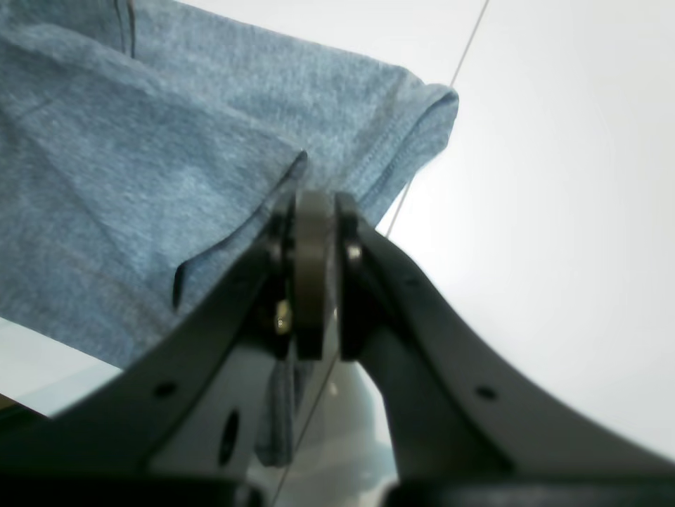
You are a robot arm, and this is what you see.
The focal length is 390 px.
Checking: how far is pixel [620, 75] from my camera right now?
20.8 cm or so.
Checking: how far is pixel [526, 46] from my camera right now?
21.1 cm or so.
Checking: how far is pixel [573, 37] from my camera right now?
21.0 cm or so.
